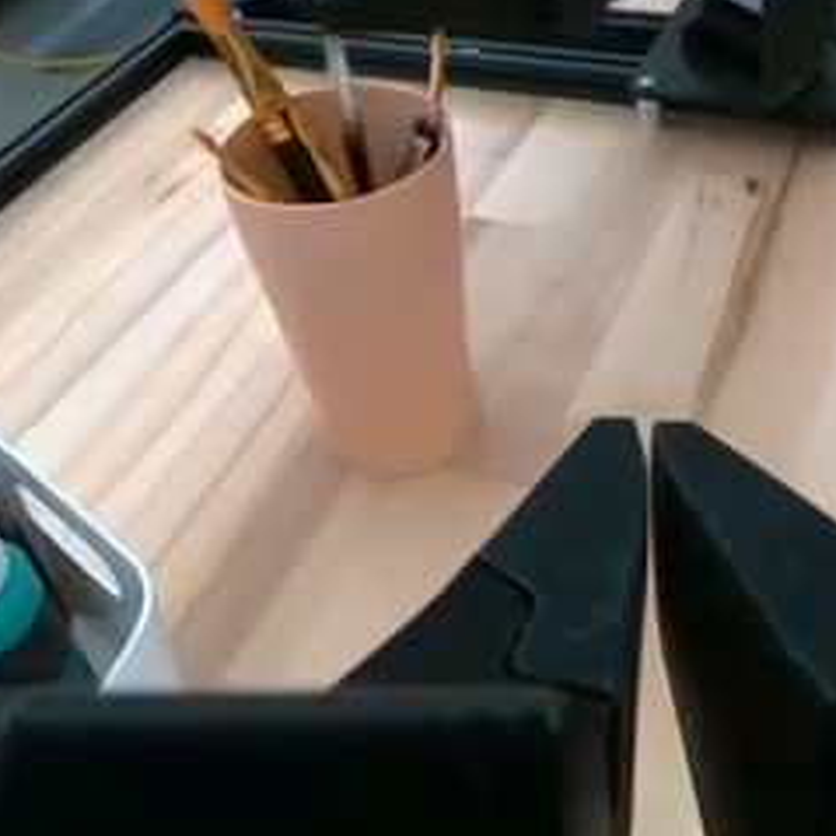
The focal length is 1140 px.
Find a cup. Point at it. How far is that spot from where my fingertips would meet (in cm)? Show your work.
Where the fingertips would meet: pixel (649, 481), depth ≈ 11.0 cm
Cup: pixel (362, 260), depth ≈ 35.6 cm
Forward = object depth − fingertip depth = 35.6 − 11.0 = 24.6 cm
Right of the fingertips ≈ -6.7 cm
Down from the fingertips ≈ -2.6 cm
Total distance = √(forward² + right² + down²) = √(24.6² + (-6.7)² + (-2.6)²) = 25.6 cm
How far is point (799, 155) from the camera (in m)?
0.57
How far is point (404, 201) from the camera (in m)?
0.35
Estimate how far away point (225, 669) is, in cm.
36.7
